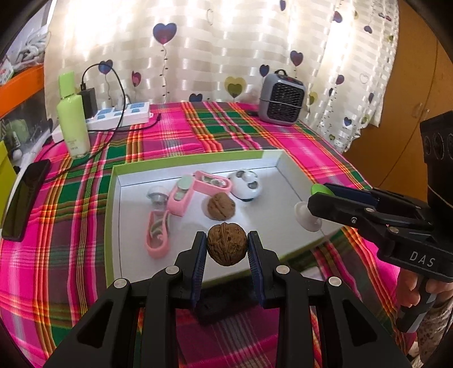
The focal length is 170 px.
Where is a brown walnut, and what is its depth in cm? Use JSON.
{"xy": [226, 248], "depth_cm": 10.8}
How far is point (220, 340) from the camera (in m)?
0.107
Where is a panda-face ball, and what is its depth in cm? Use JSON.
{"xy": [245, 185], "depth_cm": 21.1}
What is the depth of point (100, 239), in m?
0.146
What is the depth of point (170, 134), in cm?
30.0
